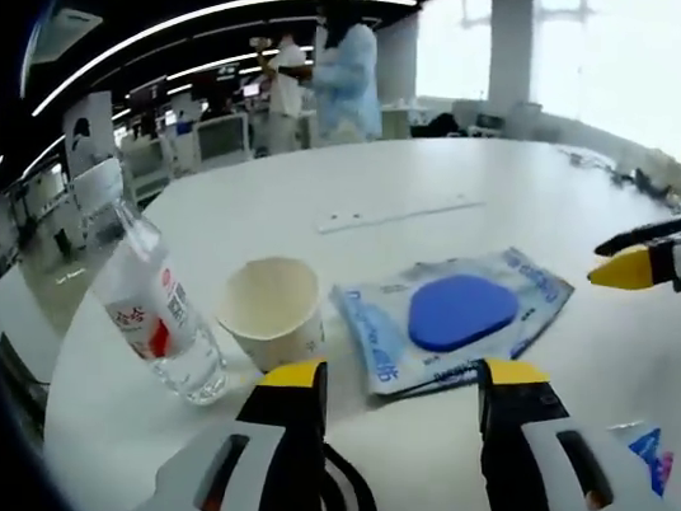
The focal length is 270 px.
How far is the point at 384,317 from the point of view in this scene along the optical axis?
22.0cm

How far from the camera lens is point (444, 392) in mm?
165

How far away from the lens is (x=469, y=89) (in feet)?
8.647

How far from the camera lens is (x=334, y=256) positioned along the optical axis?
326mm

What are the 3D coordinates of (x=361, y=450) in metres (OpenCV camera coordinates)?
(0.007, 0.124, 0.139)

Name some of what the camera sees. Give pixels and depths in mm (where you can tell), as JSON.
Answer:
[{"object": "wide white round-edged table", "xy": [494, 177], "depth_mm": 537}, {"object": "cream paper cup", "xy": [272, 310], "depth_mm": 179}, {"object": "thin pale strip", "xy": [399, 214], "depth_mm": 402}, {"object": "red-and-white label", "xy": [158, 310]}, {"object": "blue-and-pink scrap", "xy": [649, 454]}]

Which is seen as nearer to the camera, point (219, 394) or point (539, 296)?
point (219, 394)

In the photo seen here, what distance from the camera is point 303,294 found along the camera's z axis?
17.1 cm

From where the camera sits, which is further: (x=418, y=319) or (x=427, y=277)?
(x=427, y=277)

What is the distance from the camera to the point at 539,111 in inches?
53.03

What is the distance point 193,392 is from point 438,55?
14.133ft

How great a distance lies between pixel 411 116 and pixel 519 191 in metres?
2.613

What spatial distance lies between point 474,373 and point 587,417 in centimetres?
10.5

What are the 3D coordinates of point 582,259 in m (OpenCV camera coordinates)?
(0.322, 0.009, 0.255)

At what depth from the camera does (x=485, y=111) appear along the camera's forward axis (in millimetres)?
2297

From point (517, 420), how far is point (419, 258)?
25.5cm

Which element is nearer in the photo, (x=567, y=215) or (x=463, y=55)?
(x=567, y=215)

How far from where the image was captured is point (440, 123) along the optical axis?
2.190 metres
